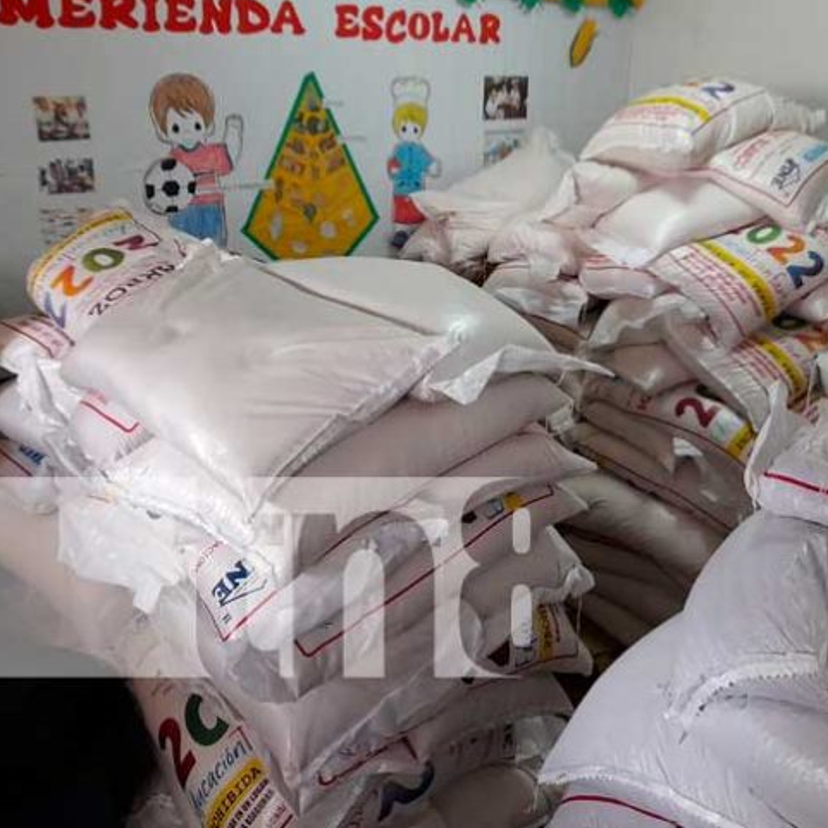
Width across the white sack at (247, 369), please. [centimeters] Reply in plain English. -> The breadth of the white sack at (247, 369) is about 45.4 centimeters.
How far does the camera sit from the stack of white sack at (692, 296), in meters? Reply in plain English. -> Relative to the camera, the stack of white sack at (692, 296) sits at a depth of 3.173 meters.
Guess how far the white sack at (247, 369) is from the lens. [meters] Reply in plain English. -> The distance from the camera to the white sack at (247, 369) is 2.395 meters.
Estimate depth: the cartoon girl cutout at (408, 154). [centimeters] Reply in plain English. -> The cartoon girl cutout at (408, 154) lies at roughly 369.7 centimeters from the camera.
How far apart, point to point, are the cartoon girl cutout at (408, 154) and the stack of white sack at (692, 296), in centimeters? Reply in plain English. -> The segment joining the cartoon girl cutout at (408, 154) and the stack of white sack at (692, 296) has a length of 101.6 centimeters.
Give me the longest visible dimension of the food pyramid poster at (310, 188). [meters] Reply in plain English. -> In the real world, the longest dimension of the food pyramid poster at (310, 188) is about 0.497 meters.
